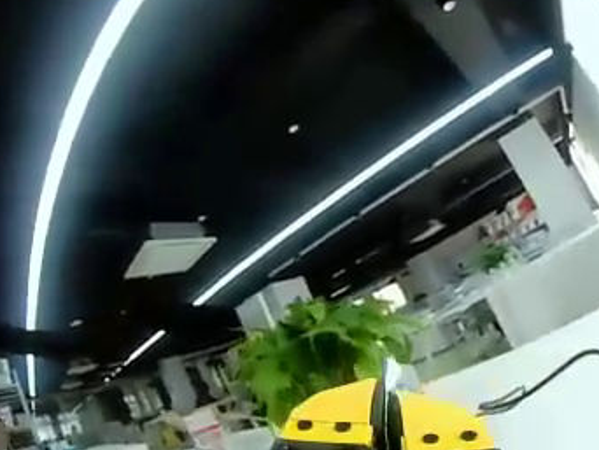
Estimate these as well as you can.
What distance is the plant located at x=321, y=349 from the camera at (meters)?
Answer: 0.60 m
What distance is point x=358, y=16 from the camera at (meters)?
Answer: 2.21 m
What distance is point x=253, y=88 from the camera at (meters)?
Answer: 2.59 m
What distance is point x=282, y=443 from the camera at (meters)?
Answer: 0.08 m
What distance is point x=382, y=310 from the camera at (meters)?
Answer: 0.67 m
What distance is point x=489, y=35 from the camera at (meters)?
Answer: 2.61 m
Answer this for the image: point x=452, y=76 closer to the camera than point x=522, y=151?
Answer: Yes
